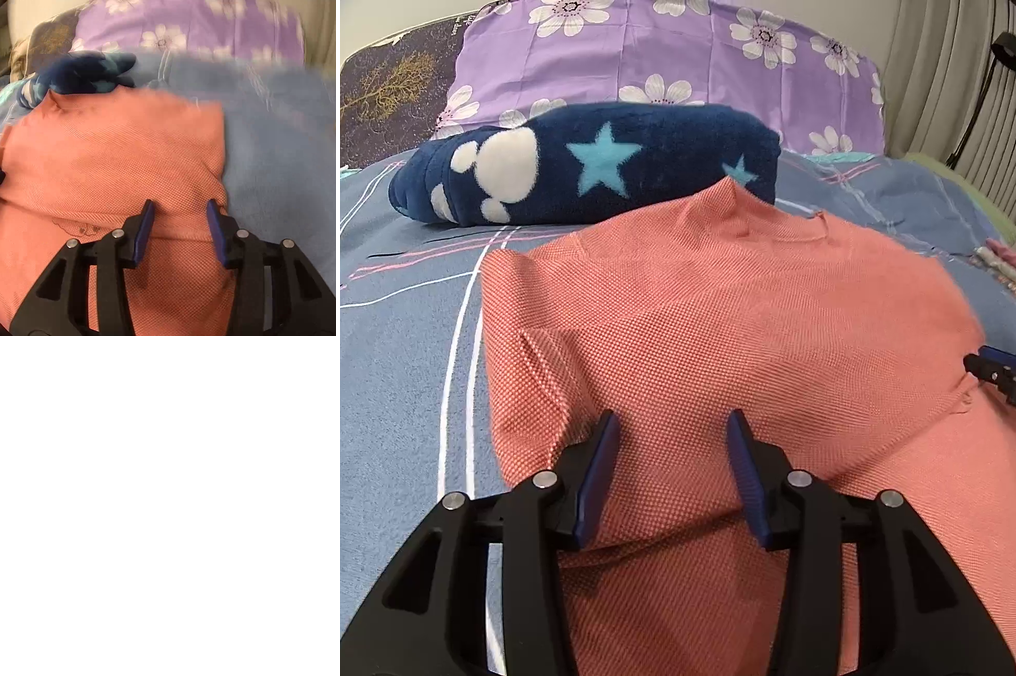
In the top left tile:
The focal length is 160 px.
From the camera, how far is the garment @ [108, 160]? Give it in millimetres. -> Around 142 mm
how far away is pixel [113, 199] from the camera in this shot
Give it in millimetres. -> Around 118 mm
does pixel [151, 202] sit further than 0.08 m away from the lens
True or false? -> True
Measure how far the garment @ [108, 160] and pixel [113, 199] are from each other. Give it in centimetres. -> Around 4.2 cm
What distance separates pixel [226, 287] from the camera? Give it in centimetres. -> Around 7.1 cm
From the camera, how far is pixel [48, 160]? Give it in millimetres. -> Around 151 mm
